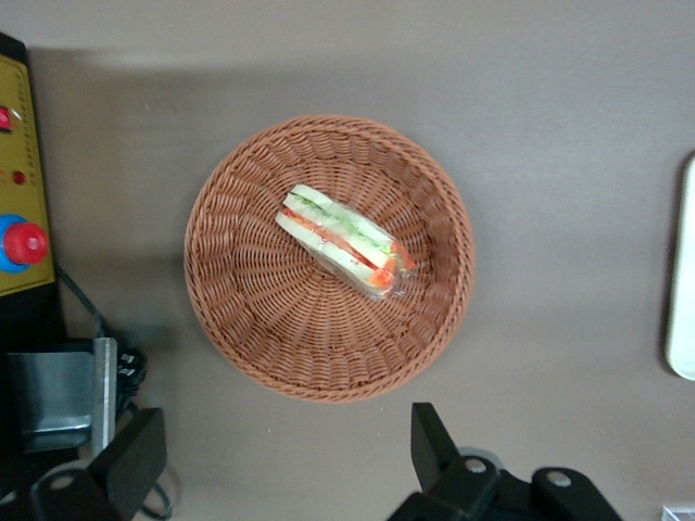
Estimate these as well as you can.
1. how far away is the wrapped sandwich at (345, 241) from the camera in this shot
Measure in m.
Approximately 0.366 meters
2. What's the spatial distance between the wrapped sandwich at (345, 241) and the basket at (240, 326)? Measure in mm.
Approximately 178 millimeters
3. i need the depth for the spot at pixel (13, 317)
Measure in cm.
Approximately 42.6 centimeters
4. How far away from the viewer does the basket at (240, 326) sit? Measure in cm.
Approximately 46.6 centimeters
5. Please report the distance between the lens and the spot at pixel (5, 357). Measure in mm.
Approximately 416 millimeters
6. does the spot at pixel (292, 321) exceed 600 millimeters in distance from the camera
Nope
